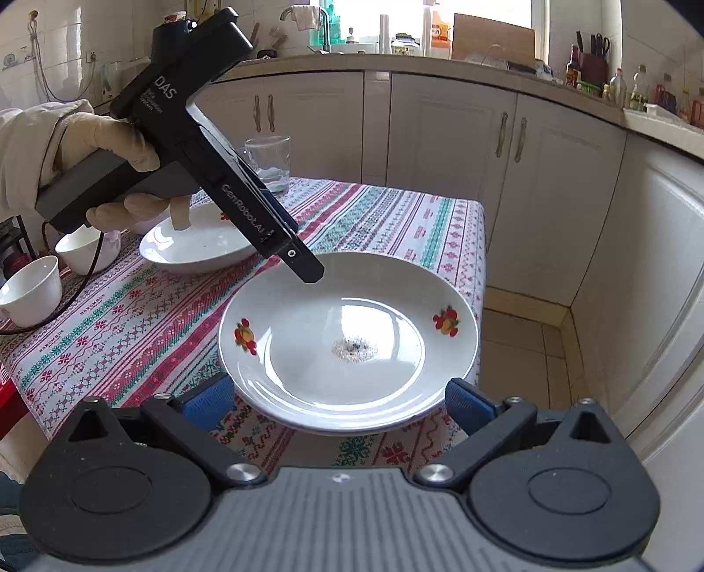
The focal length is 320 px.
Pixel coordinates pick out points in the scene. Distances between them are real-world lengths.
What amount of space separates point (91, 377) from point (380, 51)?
1.490 meters

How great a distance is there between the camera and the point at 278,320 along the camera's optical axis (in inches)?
10.33

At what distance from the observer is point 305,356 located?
0.237m

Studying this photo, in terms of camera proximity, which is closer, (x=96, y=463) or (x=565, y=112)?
(x=96, y=463)

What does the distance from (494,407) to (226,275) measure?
310 mm

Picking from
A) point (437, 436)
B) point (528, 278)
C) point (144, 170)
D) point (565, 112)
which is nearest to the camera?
point (144, 170)

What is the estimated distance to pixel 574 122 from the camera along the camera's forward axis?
66.0 cm

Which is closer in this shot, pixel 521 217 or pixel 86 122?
pixel 86 122

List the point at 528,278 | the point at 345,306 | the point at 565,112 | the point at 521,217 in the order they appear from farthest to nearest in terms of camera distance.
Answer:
the point at 528,278
the point at 521,217
the point at 565,112
the point at 345,306

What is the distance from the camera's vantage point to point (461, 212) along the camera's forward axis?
0.470 m

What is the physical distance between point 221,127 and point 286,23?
686 mm

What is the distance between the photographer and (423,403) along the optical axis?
15.9 centimetres

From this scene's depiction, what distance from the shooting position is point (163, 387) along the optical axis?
0.220 metres

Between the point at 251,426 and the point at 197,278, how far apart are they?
204 mm

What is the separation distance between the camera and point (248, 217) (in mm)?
172

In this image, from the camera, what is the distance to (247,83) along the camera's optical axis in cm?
96.2

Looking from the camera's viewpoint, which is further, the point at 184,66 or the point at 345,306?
the point at 345,306

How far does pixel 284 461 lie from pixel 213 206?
38.4cm

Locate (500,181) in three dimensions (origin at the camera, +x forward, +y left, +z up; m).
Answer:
(0.877, -0.493, 0.374)

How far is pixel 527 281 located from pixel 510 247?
0.154 meters

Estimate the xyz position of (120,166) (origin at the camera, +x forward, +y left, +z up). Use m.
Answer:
(0.156, 0.135, 0.084)

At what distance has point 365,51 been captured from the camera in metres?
1.140

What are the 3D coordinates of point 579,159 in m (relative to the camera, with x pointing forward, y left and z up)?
(0.718, -0.714, 0.426)
